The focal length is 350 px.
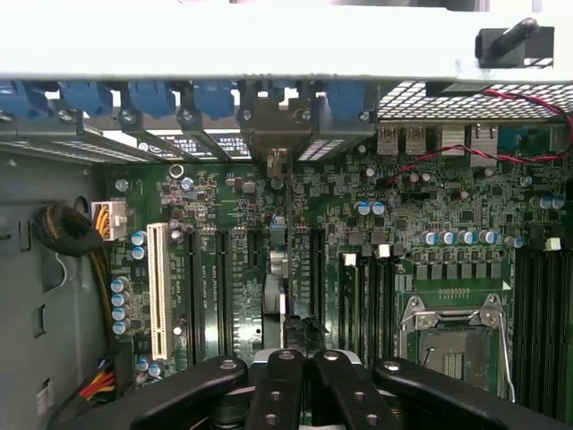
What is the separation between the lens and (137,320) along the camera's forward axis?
9.10 inches

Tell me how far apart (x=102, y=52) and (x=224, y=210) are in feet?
0.514

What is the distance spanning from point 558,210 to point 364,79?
235 mm

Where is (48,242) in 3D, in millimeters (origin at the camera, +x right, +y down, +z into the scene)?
(-112, 11, 165)

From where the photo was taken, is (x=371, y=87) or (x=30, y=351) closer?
(x=371, y=87)

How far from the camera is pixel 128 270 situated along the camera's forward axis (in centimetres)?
23.0

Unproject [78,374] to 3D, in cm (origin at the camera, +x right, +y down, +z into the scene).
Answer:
(-12.0, 9.0, 20.2)

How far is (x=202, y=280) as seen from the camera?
0.233 metres

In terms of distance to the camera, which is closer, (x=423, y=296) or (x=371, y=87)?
(x=371, y=87)

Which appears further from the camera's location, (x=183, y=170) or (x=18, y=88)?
(x=183, y=170)

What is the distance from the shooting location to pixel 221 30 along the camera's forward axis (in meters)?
0.079

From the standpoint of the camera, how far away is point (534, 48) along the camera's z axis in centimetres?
8.5

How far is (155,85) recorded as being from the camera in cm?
10.4

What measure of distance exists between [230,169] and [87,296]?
0.118 m

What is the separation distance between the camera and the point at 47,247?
177mm

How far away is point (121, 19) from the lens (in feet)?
0.254

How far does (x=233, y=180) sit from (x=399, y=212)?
0.113m

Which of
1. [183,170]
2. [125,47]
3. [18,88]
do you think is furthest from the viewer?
[183,170]

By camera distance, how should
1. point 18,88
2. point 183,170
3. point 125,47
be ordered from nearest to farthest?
point 125,47 → point 18,88 → point 183,170

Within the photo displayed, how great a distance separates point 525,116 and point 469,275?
0.340ft

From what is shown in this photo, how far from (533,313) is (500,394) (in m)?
0.062

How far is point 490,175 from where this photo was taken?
0.232 metres

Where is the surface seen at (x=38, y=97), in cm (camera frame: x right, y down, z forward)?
(-7.8, -3.9, 11.0)
